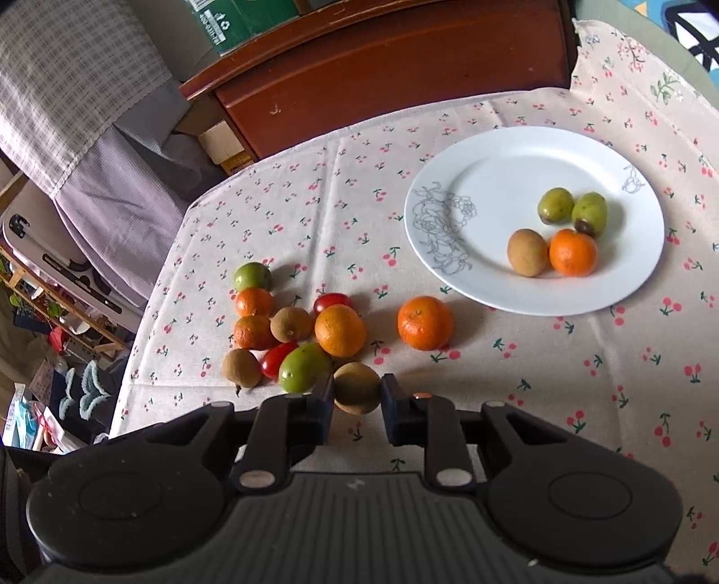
(1) Camera-to-point [519, 327] range?
Solution: 17.9 cm.
(2) Is point [596, 402] farther from the camera than point [403, 45], or is it the other way around?
Solution: I'd go with point [403, 45].
(3) Which one is farther, camera-wise: point [389, 313] or point [509, 280]?
Solution: That's point [389, 313].
(4) Find the distance between point [245, 199] and the camera.
Solution: It's roughly 39.7 cm from the lens.
